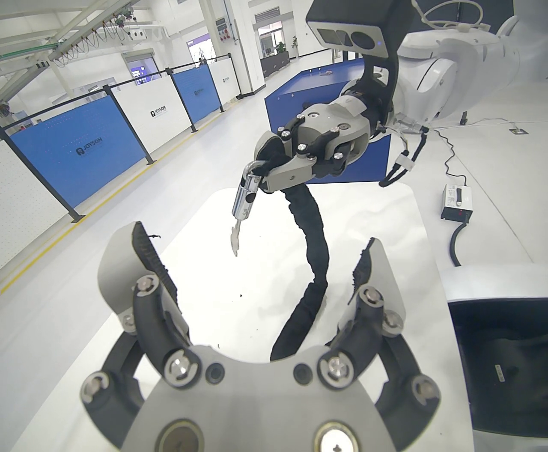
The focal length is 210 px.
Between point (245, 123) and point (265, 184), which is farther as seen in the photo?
point (245, 123)

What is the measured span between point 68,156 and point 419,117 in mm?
3237

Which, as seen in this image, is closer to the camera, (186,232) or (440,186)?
(186,232)

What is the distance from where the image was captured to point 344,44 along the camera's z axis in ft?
0.484

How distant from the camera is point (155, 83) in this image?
325.3 cm

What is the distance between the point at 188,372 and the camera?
0.057m

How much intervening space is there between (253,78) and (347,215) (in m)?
5.947

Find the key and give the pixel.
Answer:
(234,240)

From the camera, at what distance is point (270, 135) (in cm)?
19.0

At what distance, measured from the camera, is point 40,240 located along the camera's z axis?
219.2 centimetres

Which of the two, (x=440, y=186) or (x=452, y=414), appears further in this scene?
(x=440, y=186)

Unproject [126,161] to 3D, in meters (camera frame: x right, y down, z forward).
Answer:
(-1.970, -0.994, 2.903)

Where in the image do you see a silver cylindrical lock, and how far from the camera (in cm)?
(244, 192), 19.0 cm

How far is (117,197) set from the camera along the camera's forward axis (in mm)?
2564

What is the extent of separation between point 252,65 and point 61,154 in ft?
15.464

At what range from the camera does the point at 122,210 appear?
7.382 feet

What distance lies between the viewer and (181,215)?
1866mm

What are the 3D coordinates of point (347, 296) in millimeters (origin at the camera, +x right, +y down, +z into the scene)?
(139, 110, 331)

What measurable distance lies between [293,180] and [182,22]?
7041 millimetres
